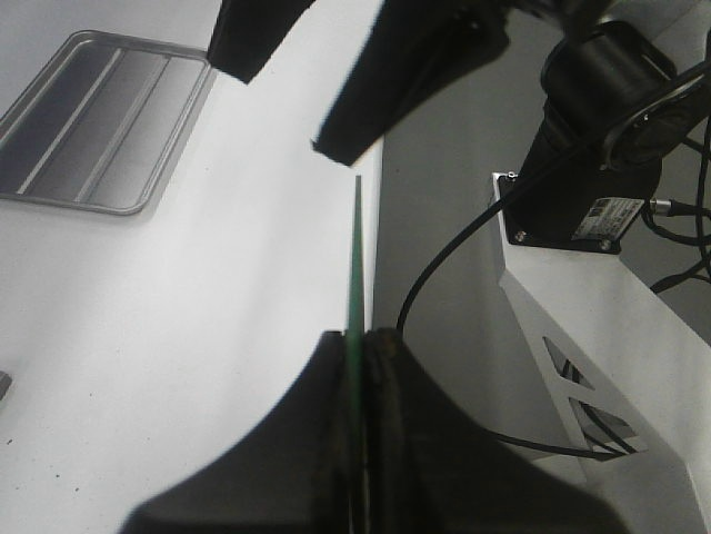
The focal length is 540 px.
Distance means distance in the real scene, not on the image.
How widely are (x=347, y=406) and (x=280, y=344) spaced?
0.287 metres

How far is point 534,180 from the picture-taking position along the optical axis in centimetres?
35.4

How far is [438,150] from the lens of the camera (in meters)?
1.624

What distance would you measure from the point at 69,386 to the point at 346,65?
41.7 centimetres

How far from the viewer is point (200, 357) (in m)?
0.358

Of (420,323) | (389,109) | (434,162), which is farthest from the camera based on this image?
(434,162)

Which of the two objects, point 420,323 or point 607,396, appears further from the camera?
point 420,323

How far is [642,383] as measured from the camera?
39.9 centimetres

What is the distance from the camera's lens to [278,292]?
0.397 m

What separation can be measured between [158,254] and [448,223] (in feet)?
3.650

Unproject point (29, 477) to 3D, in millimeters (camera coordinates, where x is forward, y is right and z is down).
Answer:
(302, -180, 129)

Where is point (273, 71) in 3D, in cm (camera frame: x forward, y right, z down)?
(57.3, -8.7, -17.9)

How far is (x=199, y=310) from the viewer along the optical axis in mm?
380

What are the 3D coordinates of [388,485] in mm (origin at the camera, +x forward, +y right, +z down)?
(79, 5, 35)

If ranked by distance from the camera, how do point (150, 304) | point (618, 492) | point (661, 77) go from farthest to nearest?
point (618, 492) > point (150, 304) > point (661, 77)

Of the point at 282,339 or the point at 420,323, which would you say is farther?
the point at 420,323

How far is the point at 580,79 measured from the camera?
0.361m

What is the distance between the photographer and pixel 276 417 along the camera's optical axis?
8.1 centimetres

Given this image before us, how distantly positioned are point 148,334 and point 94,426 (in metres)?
0.065

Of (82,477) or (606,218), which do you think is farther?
(606,218)

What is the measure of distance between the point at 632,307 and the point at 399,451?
0.412 meters

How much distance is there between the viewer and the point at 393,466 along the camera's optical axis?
77 millimetres

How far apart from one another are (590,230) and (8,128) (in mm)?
494
